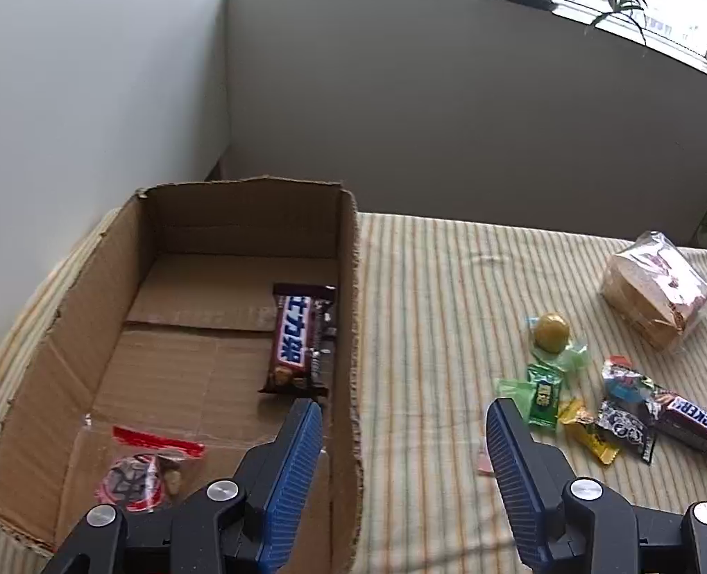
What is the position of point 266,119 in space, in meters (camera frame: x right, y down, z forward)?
(-0.166, -0.306, 0.734)

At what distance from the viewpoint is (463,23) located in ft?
1.956

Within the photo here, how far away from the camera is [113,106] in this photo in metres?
0.364

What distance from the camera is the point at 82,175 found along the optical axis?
335 mm

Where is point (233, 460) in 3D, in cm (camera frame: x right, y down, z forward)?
(-6.5, 9.0, 20.6)

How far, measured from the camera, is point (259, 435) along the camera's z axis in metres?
0.220

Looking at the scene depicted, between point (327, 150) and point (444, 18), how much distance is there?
1.054 ft

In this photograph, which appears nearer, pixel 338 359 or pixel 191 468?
pixel 191 468

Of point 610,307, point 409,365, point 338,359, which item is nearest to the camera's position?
point 338,359

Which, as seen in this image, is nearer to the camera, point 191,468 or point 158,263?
point 191,468

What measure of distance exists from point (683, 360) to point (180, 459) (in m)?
0.368

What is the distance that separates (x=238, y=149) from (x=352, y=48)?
290mm

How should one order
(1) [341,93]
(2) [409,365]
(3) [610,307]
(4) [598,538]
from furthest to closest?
(1) [341,93] → (3) [610,307] → (2) [409,365] → (4) [598,538]

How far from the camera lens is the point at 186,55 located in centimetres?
50.4

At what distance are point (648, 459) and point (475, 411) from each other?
0.403 ft

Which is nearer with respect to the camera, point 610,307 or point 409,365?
point 409,365

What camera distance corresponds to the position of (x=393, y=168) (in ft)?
2.593

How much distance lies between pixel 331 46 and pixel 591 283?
564 mm

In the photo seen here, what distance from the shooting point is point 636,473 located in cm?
20.3

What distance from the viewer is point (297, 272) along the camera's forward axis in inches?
12.46

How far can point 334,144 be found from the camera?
76.5 cm

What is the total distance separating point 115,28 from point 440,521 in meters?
0.495

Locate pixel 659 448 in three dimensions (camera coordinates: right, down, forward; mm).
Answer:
(200, 108, 215)
